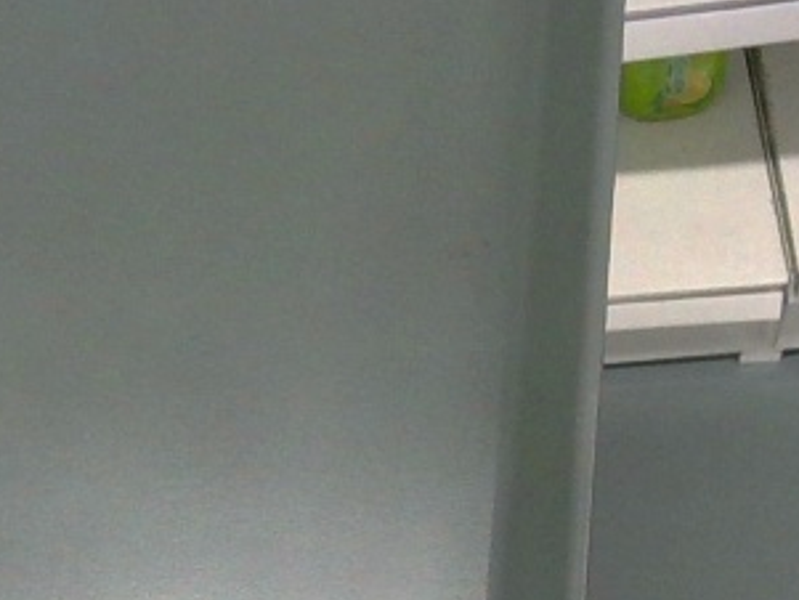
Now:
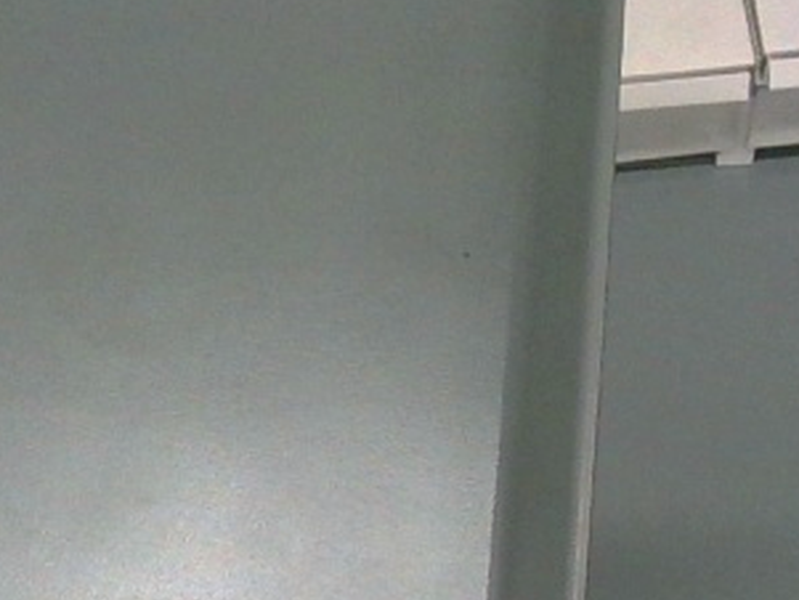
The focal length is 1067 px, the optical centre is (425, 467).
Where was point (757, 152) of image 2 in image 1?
[786, 351]
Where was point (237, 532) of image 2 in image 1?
out of view
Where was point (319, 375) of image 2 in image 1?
out of view
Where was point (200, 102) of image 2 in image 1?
out of view
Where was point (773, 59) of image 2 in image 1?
out of view
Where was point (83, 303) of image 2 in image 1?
out of view
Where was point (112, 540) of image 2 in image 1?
out of view
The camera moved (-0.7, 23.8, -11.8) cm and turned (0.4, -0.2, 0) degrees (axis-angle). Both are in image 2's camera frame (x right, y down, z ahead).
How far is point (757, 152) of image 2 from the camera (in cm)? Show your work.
Match in image 1: (786, 351)
Lens distortion: small
Without the rotation = (786, 351) rotated by (-0.4, 0.2, 0) degrees = (790, 358)
Parallax in y = 358 - 152 = 206 px
Pixels from centre = 358 - 467 = -109 px
Depth = (focal length * move down - pixels from centre * move ahead) / parallax = (1067 * 23.8 - (-109) * (-11.8)) / 206 = (25394.6 - 1286.2) / 206 = 24108.4 / 206 = 117.0 cm
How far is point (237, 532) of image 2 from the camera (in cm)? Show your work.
Match in image 1: out of view, so can't triangulate
Estimated depth ≈ 11.2 cm
